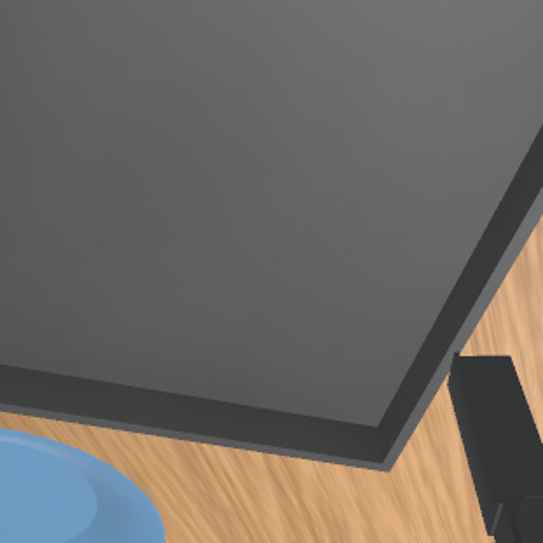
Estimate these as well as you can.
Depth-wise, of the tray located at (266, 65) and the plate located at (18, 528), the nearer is the tray.
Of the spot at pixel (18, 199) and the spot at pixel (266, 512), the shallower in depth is the spot at pixel (18, 199).
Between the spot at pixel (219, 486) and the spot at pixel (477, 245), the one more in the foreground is the spot at pixel (477, 245).
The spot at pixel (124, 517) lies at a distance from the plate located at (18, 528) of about 5.7 centimeters.
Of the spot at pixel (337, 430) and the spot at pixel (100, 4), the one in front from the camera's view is the spot at pixel (100, 4).
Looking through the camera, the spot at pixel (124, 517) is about 35.9 centimeters away.
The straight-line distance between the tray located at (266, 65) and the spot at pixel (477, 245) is 9.8 centimeters.
